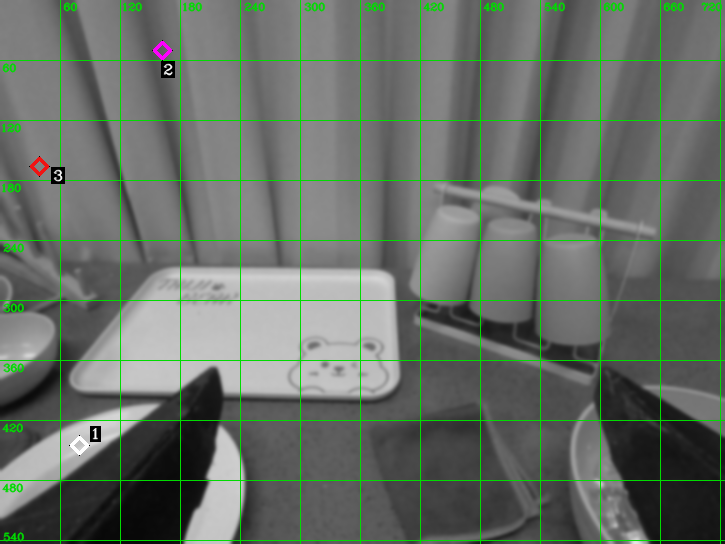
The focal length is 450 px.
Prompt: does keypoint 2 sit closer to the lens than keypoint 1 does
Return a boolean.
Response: False

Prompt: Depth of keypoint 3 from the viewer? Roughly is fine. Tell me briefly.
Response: The image puts keypoint 3 at a depth of 676 mm.

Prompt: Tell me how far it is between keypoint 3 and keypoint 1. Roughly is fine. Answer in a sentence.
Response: Taking depth into account, keypoint 3 and keypoint 1 are 477 mm apart.

